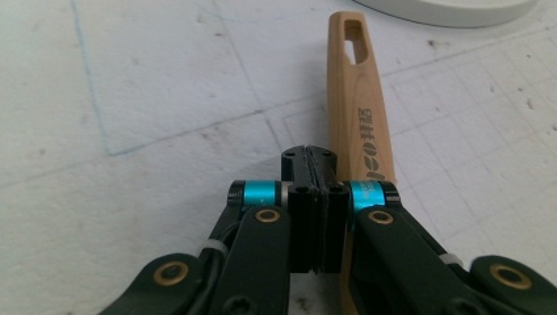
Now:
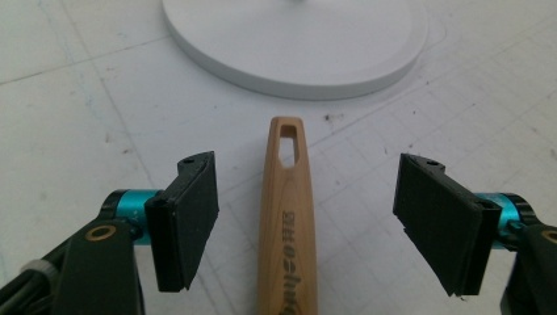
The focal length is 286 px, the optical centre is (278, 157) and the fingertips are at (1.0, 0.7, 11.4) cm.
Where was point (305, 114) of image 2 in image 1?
[407, 35]
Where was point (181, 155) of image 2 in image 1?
[276, 50]
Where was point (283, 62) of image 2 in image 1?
out of view
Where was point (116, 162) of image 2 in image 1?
[208, 42]
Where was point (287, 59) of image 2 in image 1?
out of view
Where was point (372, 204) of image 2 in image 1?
[472, 137]
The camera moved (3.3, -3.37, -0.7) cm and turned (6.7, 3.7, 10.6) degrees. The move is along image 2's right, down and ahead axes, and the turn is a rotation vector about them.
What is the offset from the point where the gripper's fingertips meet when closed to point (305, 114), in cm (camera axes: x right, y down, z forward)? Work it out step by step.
Match in image 1: (407, 35)
Lens distortion: small
Corrected for the turn = (407, 35) rotated by (-6.7, -3.7, -10.6) degrees = (361, 57)
Disparity in y = 57 - 114 = -57 px
Pixels from centre = 57 - 157 = -100 px
Depth = (focal length × move down - pixels from centre × move ahead) / disparity = (286 × (-3.37) - (-100) × (-0.7)) / (-57) = (-963.82 - 70) / (-57) = -1033.82 / (-57) = 18.1 cm
Right of the camera = (x - centre x) × depth / focal length = (305 - 278) × 18.1 / 286 = 1.7 cm
Down from the camera = (y - centre y) × depth / focal length = (114 - 157) × 18.1 / 286 = -2.7 cm
From the fingertips = (right, down, depth) - fingertips = (1.7, -2.7, 18.1) - (1.0, 0.7, 11.4) = (0.7, -3.4, 6.7) cm
Between the fingers? no
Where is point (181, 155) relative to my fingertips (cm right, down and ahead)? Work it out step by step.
Match in image 1: (276, 50)
Lens distortion: small
Corrected for the turn = (276, 50) rotated by (-6.7, -3.7, -10.6) degrees = (242, 90)
Disparity in y = 90 - 155 = -65 px
Pixels from centre = 90 - 157 = -67 px
Depth = (focal length × move down - pixels from centre × move ahead) / disparity = (286 × (-3.37) - (-67) × (-0.7)) / (-65) = (-963.82 - 46.9) / (-65) = -1010.72 / (-65) = 15.5 cm
Right of the camera = (x - centre x) × depth / focal length = (181 - 278) × 15.5 / 286 = -5.3 cm
Down from the camera = (y - centre y) × depth / focal length = (155 - 157) × 15.5 / 286 = -0.1 cm
From the fingertips = (right, down, depth) - fingertips = (-5.3, -0.1, 15.5) - (1.0, 0.7, 11.4) = (-6.3, -0.8, 4.1) cm
Between the fingers? no
